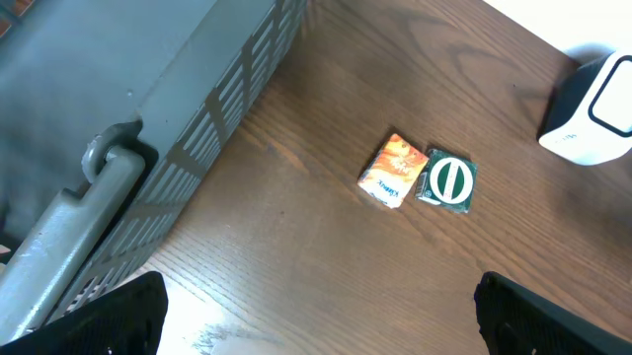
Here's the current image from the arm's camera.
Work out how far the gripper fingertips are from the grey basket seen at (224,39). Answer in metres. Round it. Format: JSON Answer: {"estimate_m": 0.15}
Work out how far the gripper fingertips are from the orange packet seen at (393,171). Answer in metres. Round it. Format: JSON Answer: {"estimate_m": 0.29}
